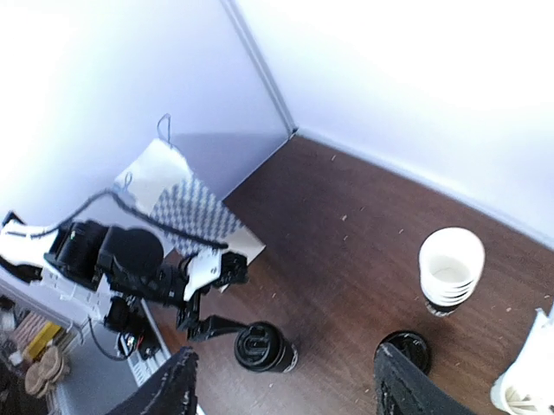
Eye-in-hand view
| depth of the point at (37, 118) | 20.0 inches |
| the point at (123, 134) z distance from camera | 26.3 inches |
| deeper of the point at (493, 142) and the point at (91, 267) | The point at (493, 142) |
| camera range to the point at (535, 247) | 16.9 inches |
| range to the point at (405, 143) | 24.9 inches |
